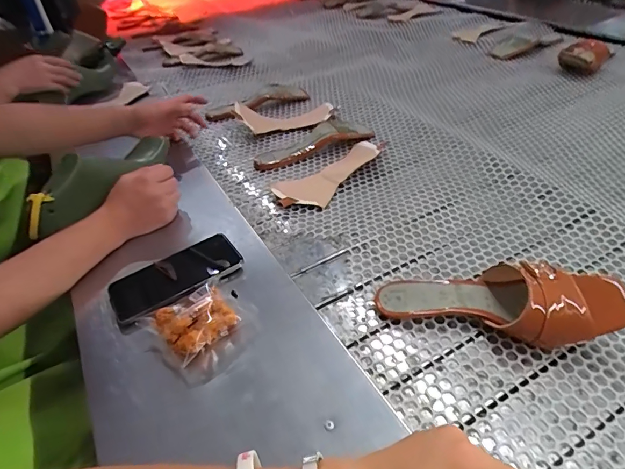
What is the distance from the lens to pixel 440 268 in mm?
541

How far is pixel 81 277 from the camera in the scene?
0.53 meters

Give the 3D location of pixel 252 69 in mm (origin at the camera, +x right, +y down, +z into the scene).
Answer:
(-180, -493, 1213)

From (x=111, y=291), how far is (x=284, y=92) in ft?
2.15

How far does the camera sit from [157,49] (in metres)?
1.42

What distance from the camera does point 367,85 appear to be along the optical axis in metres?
1.06

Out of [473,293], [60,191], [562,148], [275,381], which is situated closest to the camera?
[275,381]

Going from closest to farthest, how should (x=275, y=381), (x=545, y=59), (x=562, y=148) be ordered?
(x=275, y=381) → (x=562, y=148) → (x=545, y=59)

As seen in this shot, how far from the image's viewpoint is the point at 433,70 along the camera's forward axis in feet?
3.60

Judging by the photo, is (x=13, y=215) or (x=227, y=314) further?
(x=13, y=215)

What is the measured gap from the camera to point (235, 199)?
68.3 cm

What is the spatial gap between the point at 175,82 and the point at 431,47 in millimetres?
773

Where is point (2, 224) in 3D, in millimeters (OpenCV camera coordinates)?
(-723, -23, 948)

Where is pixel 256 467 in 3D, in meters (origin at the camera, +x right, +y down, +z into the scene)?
(-0.041, 0.172, 0.301)

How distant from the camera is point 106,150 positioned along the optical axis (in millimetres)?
746

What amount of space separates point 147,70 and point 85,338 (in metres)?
1.06

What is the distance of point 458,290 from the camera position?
479mm

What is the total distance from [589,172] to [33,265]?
2.719ft

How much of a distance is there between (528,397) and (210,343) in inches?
12.91

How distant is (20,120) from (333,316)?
0.61m

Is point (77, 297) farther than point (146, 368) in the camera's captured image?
Yes

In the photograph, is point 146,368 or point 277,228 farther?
point 277,228

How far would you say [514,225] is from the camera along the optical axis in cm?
59.2
